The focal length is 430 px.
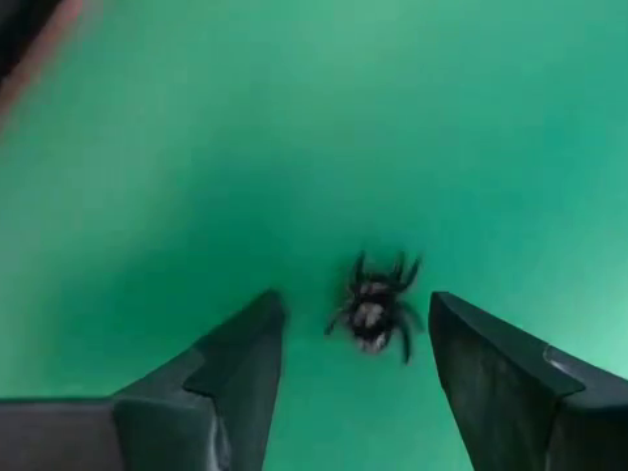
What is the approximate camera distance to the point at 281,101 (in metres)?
0.109

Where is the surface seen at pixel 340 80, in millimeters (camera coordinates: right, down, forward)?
(7, -41, 111)

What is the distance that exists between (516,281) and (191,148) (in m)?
0.099

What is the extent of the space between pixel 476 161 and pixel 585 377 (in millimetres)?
73

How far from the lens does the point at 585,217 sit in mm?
129

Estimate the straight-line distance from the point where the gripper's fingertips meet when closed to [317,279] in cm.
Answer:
1.4

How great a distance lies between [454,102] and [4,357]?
0.133 metres

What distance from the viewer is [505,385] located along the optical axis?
70mm

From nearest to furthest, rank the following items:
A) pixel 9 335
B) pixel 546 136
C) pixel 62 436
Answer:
pixel 62 436
pixel 9 335
pixel 546 136

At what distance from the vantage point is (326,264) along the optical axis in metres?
0.114

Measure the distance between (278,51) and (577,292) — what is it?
0.372ft

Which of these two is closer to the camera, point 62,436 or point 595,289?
point 62,436

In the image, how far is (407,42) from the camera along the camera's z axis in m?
0.115

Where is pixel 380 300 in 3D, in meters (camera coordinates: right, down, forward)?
(0.018, 0.018, 0.117)

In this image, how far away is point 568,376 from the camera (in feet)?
0.206

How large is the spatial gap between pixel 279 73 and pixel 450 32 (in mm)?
50

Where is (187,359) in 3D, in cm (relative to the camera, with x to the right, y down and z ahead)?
(-2.1, 2.1, 7.0)

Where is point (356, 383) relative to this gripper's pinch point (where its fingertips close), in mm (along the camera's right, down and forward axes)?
(1, 21, 7)

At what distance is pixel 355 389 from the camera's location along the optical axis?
11.6 centimetres

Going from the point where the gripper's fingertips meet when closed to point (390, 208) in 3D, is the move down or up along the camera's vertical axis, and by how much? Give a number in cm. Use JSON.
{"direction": "up", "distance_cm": 2.8}

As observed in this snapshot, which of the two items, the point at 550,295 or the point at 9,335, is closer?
the point at 9,335

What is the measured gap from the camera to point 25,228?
0.101 meters

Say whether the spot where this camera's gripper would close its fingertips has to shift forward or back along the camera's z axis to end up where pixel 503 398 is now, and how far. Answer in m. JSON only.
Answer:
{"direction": "back", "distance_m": 0.038}

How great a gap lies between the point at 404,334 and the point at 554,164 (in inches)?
2.68

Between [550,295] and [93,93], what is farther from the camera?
[550,295]

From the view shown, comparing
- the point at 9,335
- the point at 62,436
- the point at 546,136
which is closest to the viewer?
the point at 62,436

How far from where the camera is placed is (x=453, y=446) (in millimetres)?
123
